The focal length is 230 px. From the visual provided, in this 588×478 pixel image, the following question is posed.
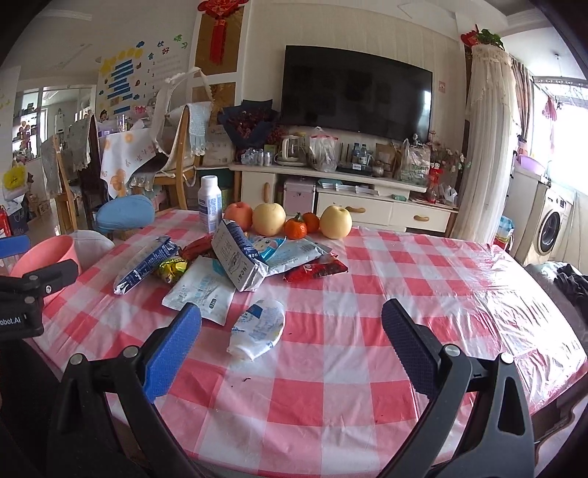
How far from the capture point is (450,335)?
26.1cm

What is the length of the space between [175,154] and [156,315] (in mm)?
1344

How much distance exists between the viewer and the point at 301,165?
5.006ft

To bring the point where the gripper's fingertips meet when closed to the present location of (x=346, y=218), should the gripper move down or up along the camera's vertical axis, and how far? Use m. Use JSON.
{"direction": "up", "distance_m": 0.086}

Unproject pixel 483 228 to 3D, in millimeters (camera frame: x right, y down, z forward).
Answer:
(1527, -91, 1295)

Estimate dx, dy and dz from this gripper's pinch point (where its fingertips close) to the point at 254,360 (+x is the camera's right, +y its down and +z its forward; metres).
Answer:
(-0.043, 0.105, 0.106)

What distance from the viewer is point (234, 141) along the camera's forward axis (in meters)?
1.511

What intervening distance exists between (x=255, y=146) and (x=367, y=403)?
64.60 inches

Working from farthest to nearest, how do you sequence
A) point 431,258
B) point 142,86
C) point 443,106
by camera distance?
point 142,86
point 443,106
point 431,258

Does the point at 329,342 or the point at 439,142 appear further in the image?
the point at 439,142

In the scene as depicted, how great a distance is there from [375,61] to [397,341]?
6.345ft

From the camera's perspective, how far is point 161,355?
2.60 inches

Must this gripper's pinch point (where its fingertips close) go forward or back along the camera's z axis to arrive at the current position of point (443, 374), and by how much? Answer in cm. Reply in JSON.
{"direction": "back", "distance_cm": 7.5}

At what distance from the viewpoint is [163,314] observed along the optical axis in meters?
0.279

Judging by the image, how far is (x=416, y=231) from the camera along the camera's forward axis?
64.29 inches

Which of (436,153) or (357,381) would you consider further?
(436,153)

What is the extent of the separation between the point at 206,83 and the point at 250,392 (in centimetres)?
185.9

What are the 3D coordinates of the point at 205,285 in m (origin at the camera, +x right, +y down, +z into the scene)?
(-0.130, 0.070, 0.324)

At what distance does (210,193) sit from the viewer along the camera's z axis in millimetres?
488

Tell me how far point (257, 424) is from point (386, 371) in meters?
0.161

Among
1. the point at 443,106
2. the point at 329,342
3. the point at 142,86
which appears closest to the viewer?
the point at 329,342

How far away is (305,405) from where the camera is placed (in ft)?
0.610

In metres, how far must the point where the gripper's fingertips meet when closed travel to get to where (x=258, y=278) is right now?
0.204

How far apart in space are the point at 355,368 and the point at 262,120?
1.633 meters

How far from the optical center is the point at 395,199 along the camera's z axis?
4.853 feet

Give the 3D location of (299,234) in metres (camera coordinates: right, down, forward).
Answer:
(0.020, -0.013, 0.514)

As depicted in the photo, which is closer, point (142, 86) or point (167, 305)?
point (167, 305)
